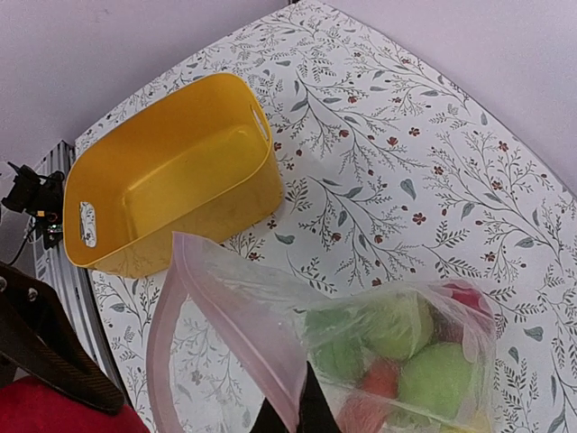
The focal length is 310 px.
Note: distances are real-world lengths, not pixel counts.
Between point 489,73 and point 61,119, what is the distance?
3.023 ft

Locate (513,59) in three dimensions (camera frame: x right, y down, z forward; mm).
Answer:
(321, -222, 320)

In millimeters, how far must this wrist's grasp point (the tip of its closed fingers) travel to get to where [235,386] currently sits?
292

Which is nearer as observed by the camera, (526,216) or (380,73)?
(526,216)

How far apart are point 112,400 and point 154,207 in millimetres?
423

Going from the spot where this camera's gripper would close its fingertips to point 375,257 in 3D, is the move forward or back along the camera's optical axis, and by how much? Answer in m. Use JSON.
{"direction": "forward", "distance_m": 0.269}

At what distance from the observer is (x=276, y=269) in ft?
1.223

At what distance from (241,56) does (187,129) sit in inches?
9.82

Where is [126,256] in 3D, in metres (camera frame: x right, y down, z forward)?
(-0.192, 0.050, 0.326)

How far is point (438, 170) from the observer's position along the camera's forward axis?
39.2cm

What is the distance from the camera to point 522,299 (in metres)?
0.295

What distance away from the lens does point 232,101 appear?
43.5cm

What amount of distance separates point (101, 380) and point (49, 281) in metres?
0.549

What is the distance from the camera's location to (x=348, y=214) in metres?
0.394

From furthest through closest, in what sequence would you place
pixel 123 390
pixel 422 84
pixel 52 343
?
pixel 422 84, pixel 123 390, pixel 52 343

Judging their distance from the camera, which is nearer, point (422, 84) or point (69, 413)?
point (69, 413)

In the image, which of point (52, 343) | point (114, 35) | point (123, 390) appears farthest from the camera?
point (114, 35)

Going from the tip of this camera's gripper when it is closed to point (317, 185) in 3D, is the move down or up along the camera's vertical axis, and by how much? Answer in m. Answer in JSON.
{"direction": "up", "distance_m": 0.092}

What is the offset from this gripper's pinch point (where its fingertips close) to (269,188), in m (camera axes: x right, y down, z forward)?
(-0.025, -0.082, 0.259)

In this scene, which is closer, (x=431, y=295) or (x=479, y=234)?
(x=431, y=295)

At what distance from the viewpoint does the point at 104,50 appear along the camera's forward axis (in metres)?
0.555

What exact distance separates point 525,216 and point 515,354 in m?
0.185

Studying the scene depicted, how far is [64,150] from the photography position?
63.5 cm

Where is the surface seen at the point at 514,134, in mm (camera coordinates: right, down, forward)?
(368, -130, 399)

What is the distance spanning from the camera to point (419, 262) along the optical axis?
0.348 m

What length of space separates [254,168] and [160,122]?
16.4cm

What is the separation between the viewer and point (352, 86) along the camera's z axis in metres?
0.490
